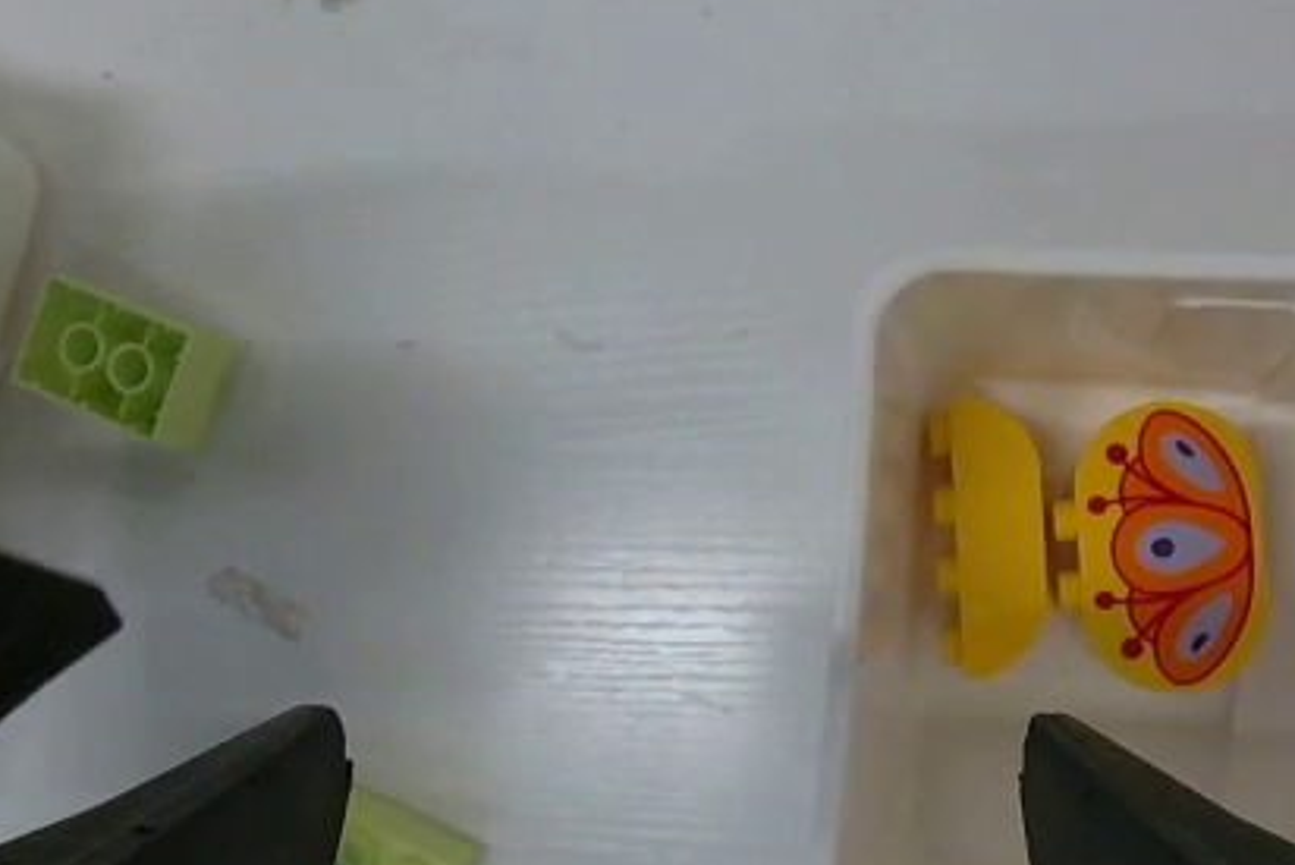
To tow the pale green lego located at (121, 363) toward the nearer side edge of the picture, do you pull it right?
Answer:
No.
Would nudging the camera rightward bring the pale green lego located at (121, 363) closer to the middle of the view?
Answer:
No.
